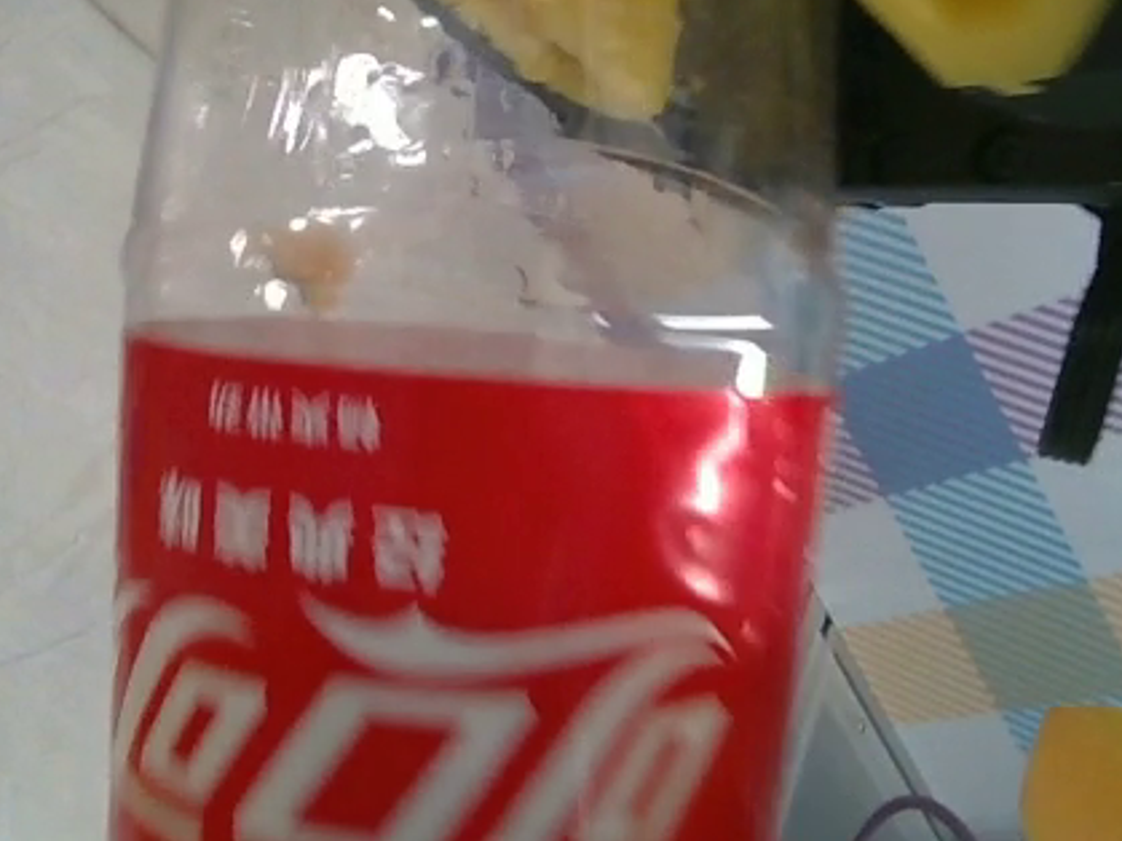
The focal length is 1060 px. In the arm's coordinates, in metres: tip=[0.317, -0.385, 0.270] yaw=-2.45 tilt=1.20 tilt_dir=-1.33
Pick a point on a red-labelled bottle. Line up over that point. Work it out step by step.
Red-labelled bottle: at (448, 633)
Going straight down, the gripper lands at: (497, 765)
Offset right in the picture ≈ -0.020 m
Offset up in the picture ≈ 0.004 m
Picture right, in the arm's axes = (cos(yaw), sin(yaw)) = (cos(-2.45), sin(-2.45)) = (-0.770, -0.638)
Picture up, in the arm's axes = (-sin(yaw), cos(yaw)) = (0.638, -0.770)
Move = offset right × picture right + offset up × picture up = -0.020 × (-0.770, -0.638) + 0.004 × (0.638, -0.770) = (0.018, 0.010) m
New position = tip + move = (0.317, -0.385) + (0.018, 0.010) = (0.335, -0.375) m
Distance to move = √(0.018² + 0.010²) = 0.021 m
Already lined up (within 0.02 m)? 0.021 ≥ 0.02, so no
